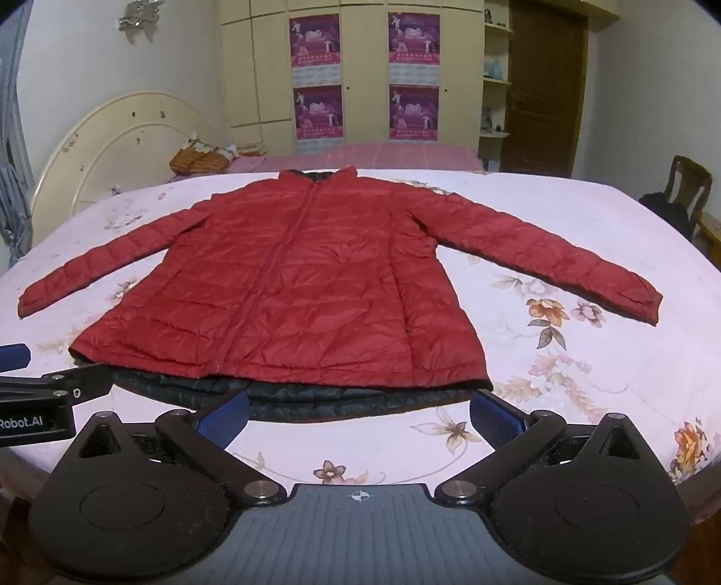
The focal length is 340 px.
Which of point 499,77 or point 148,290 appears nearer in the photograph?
point 148,290

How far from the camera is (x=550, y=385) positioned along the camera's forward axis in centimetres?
29.0

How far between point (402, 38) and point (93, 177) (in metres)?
2.215

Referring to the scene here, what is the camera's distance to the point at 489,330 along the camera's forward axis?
355 millimetres

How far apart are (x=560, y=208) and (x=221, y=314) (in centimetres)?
70.2

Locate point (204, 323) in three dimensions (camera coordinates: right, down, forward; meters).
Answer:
(-0.172, 0.014, 0.342)

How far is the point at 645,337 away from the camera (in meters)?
0.329

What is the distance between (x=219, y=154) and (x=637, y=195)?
313.5 cm

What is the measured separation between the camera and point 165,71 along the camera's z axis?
4.686 feet

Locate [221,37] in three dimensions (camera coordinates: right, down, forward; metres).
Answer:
(-1.119, -2.164, 1.857)

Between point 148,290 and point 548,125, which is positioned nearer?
point 148,290

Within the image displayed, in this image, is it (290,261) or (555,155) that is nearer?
(290,261)

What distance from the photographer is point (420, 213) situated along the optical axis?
57.0cm

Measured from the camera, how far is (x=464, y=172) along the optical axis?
2.662 ft

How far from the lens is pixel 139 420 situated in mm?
266

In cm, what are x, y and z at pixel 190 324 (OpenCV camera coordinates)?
(-19.0, 1.5, 34.3)

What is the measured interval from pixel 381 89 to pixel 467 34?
2.697ft

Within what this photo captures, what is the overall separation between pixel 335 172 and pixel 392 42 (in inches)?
81.12

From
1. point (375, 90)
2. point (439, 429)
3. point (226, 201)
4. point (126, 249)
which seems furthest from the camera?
point (375, 90)

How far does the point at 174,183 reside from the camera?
851 mm

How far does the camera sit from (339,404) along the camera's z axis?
0.917 feet

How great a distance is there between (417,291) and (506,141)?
3.104 meters

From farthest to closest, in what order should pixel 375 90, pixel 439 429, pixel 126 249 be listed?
pixel 375 90, pixel 126 249, pixel 439 429
